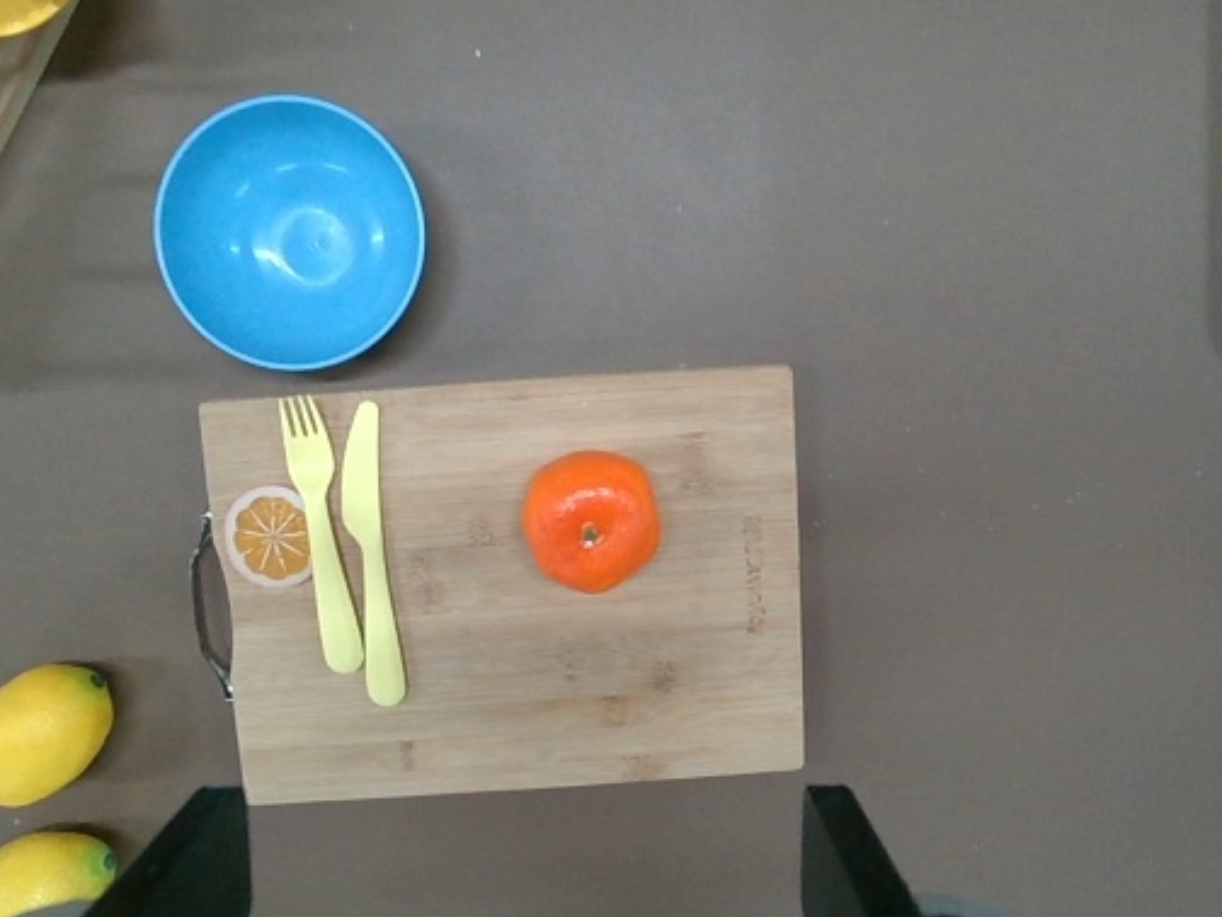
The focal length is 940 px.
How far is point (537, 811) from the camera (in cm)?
56.6
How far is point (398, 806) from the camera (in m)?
0.564
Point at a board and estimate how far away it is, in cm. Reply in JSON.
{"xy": [507, 685], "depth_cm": 54.2}
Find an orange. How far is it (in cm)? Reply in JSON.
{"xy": [592, 520], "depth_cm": 47.3}
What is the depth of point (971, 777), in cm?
56.9
